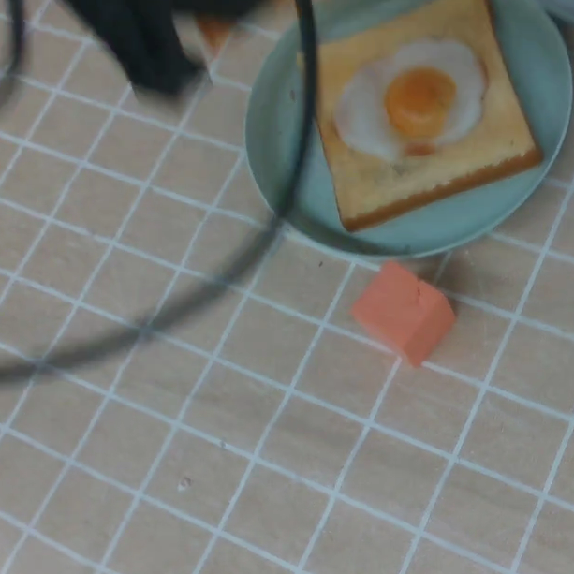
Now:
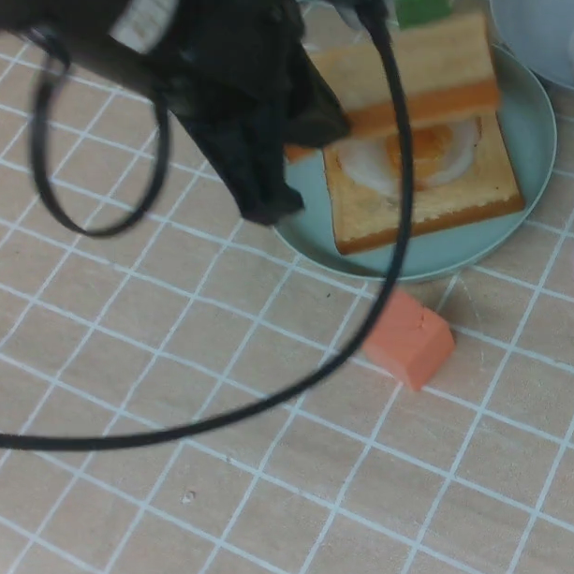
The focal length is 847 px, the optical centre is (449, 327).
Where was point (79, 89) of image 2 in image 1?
[51, 41]
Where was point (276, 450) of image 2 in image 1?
[272, 434]
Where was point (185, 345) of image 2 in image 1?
[173, 321]
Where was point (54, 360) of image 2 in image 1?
[39, 341]
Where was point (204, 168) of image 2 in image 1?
[184, 124]
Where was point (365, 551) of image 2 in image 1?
[367, 538]
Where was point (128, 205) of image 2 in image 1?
[106, 168]
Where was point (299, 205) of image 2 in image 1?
moved
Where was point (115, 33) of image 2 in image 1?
moved
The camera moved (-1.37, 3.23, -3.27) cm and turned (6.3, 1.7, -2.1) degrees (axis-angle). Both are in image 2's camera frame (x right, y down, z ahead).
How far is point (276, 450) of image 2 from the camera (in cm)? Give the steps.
Same point in image 1: (272, 434)
Lens distortion: small
Corrected for the turn = (272, 434) rotated by (-6.3, -1.7, 2.1) degrees = (236, 524)
Parallax in y = 524 - 450 = 74 px
Pixels from centre = 524 - 327 = 197 px
Depth = (focal length · move down - pixels from centre · move ahead) / parallax = (847 · 3.23 - 197 · (-3.27)) / 74 = (2735.81 - (-644.19)) / 74 = 3380 / 74 = 45.7 cm
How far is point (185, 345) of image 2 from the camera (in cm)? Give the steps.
Same point in image 1: (173, 321)
Lens distortion: small
Corrected for the turn = (173, 321) rotated by (-6.3, -1.7, 2.1) degrees = (142, 404)
Parallax in y = 404 - 345 = 59 px
Pixels from centre = 404 - 327 = 77 px
Depth = (focal length · move down - pixels from centre · move ahead) / parallax = (847 · 3.23 - 77 · (-3.27)) / 59 = (2735.81 - (-251.79)) / 59 = 2987.6 / 59 = 50.6 cm
